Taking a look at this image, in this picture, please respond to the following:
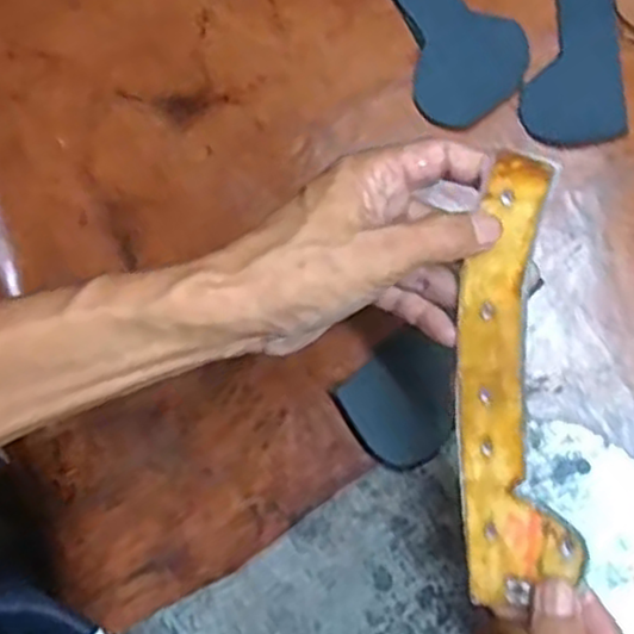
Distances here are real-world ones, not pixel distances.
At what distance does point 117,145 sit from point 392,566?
28.1 cm

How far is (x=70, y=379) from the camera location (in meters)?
0.355

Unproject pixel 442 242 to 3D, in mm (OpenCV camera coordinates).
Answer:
(53, -31, 357)

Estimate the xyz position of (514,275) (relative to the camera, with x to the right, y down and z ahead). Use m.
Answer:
(0.088, -0.018, 0.379)

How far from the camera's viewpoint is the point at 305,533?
1.521 ft

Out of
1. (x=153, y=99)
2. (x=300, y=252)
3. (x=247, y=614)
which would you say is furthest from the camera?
(x=153, y=99)

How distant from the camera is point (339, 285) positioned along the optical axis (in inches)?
13.62

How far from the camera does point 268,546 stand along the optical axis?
46.1 cm

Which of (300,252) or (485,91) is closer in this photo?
(300,252)

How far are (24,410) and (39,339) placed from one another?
0.112 feet

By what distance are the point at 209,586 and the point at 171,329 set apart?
17.4 cm

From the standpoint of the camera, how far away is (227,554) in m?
0.461

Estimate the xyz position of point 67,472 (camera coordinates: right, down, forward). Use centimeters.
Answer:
(-13.1, 8.1, 47.1)

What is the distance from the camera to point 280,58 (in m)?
0.504

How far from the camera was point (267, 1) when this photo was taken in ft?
1.667

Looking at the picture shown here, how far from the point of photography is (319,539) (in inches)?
18.18

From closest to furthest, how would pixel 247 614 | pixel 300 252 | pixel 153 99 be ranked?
pixel 300 252, pixel 247 614, pixel 153 99

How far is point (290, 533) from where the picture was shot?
464mm

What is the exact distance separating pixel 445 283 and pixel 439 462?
0.114m

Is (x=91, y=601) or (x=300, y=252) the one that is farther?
(x=91, y=601)

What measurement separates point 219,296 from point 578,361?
0.217 metres

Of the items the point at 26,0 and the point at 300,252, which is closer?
the point at 300,252

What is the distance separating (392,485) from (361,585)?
0.052 meters
